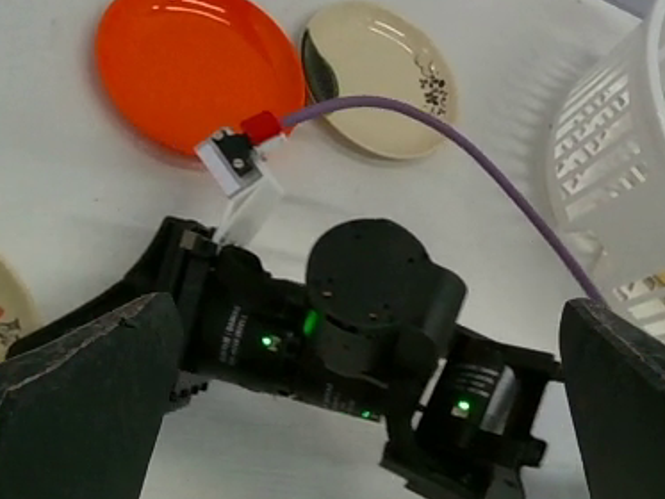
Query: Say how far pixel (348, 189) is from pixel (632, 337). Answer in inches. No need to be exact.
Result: 17
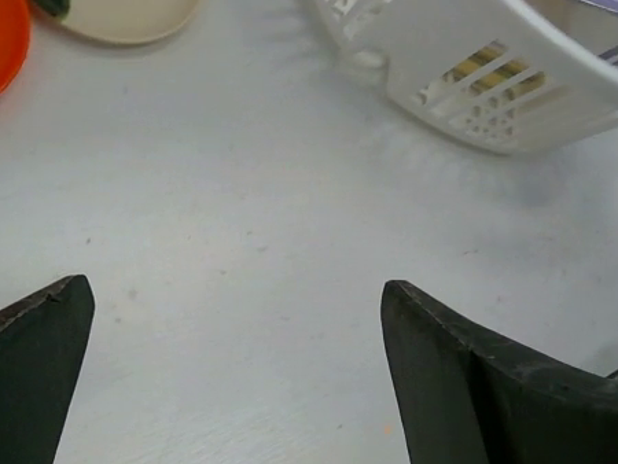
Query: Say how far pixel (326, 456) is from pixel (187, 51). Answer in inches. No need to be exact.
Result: 13
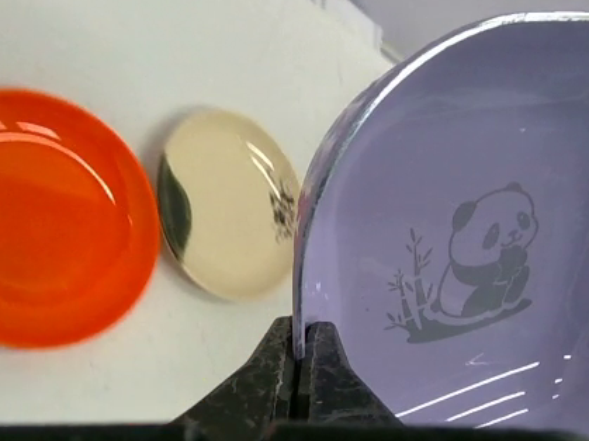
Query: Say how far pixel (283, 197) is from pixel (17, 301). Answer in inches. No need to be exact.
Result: 9
